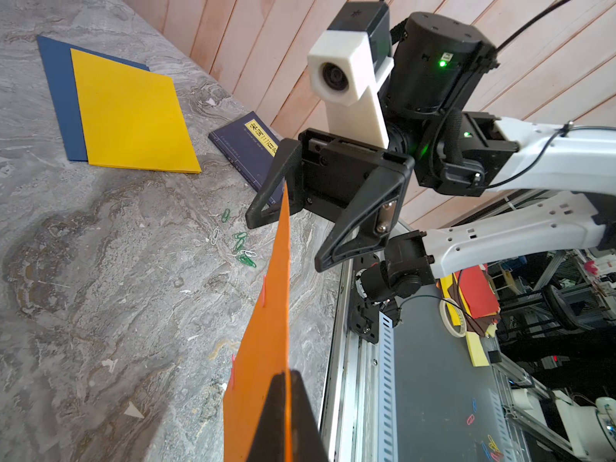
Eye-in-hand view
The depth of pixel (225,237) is 0.385m.
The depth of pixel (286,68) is 0.580m.
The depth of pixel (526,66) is 0.520m.
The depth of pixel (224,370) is 0.300m.
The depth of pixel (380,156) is 0.196m.
